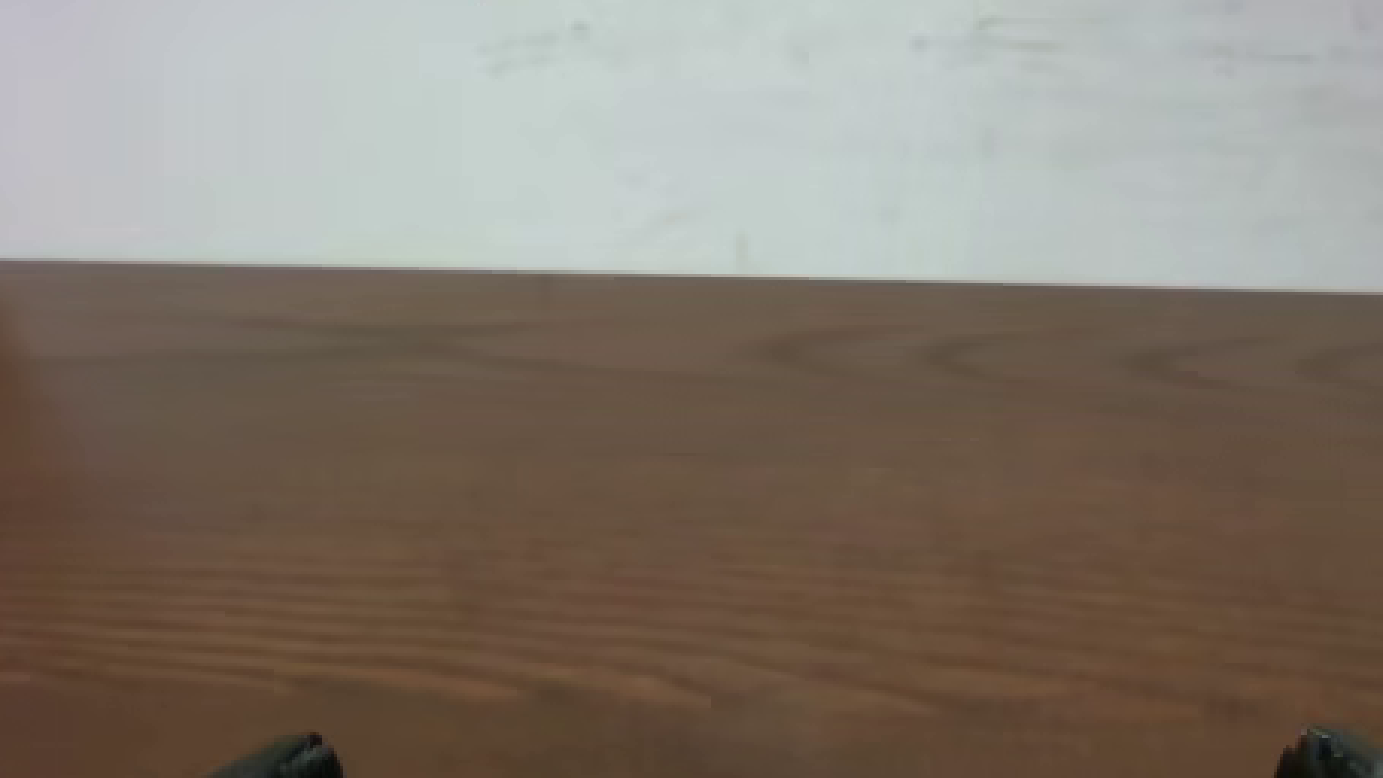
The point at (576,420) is 0.000 m above the table.
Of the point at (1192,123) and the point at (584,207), the point at (584,207) is lower.
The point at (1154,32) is 0.148 m above the table.
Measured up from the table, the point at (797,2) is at 0.159 m.
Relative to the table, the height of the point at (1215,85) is 0.122 m.
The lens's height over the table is 0.243 m.
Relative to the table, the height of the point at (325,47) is 0.129 m.
